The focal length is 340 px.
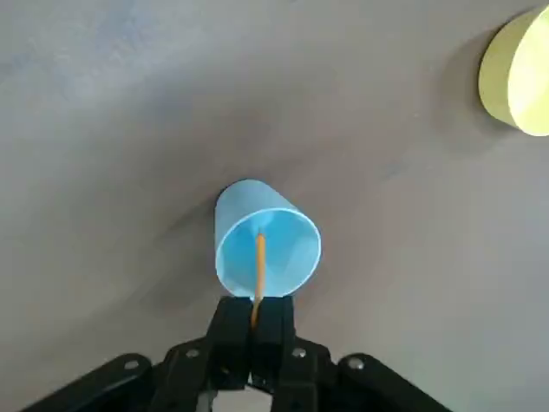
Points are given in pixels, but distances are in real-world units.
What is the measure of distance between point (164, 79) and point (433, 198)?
0.292 metres

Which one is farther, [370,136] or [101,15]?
[370,136]

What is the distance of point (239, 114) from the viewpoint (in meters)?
0.275

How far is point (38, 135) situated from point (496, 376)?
684 millimetres

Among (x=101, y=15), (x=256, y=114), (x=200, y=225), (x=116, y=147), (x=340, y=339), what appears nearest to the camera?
(x=101, y=15)

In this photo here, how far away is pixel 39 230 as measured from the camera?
0.862 ft

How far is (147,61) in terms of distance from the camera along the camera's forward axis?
0.800ft

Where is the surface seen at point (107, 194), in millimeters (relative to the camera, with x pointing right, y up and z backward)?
(-133, 9, -268)

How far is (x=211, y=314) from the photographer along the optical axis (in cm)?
33.4

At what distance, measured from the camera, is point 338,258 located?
0.355 meters

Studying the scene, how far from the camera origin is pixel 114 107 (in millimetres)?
248

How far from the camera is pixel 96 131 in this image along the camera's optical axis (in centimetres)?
25.0

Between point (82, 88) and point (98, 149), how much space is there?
44 mm

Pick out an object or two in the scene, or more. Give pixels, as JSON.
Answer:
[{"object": "gray cup brush", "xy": [259, 262]}, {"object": "blue IKEA cup", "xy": [268, 245]}]

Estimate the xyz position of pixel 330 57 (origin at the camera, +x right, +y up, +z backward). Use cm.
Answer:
(4.7, 12.4, -28.0)

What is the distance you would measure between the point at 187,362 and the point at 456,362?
0.521 metres

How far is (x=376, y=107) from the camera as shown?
30.7 cm
